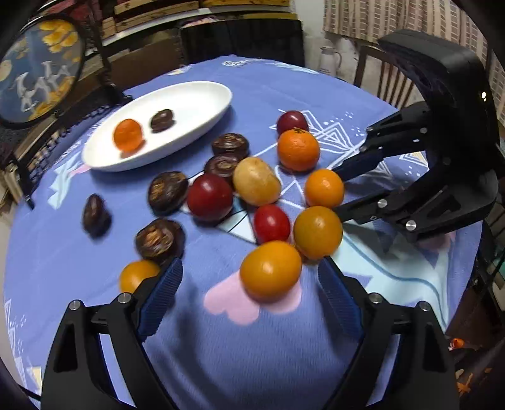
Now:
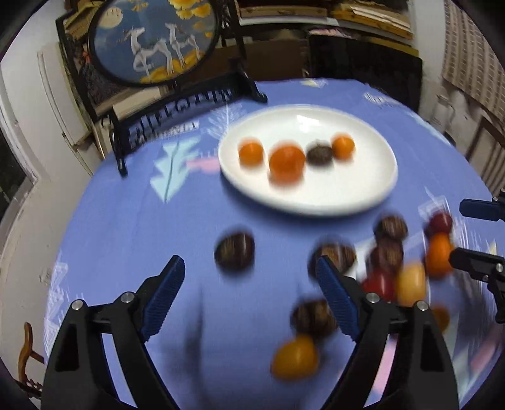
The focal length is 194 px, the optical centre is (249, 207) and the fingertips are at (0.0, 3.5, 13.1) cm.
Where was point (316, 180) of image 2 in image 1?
[158, 138]
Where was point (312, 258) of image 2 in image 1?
[149, 193]
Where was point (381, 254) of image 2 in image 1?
[211, 165]
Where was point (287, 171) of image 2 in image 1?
[130, 140]
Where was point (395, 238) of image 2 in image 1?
[234, 150]
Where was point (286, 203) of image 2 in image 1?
[130, 162]
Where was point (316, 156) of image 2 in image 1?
[158, 121]
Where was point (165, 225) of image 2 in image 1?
[58, 226]
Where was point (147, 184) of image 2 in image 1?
[46, 205]
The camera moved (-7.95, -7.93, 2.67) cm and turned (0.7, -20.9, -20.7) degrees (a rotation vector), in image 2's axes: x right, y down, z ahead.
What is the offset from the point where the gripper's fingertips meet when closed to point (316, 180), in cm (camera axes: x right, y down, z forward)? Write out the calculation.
Match in image 1: (158, 138)
Lens distortion: too large to triangulate
Depth by eye ≈ 23.6 cm
Right of the camera ≈ 8.5 cm
Down from the camera ≈ -3.4 cm
From the fingertips = (right, down, depth) − fingertips = (8.5, -3.4, 23.6) − (0.0, 3.5, 13.1) = (8.5, -6.9, 10.5) cm
If I closed now, would that point be between the fingertips? no
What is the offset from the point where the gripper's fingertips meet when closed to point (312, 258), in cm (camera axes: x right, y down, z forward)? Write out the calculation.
Match in image 1: (149, 193)
Lens distortion: too large to triangulate
Depth by eye ≈ 16.5 cm
Right of the camera ≈ 5.7 cm
Down from the camera ≈ 4.7 cm
From the fingertips = (right, down, depth) − fingertips = (5.7, 4.7, 16.5) − (0.0, 3.5, 13.1) = (5.7, 1.2, 3.4) cm
If I closed now, would that point be between the fingertips? no
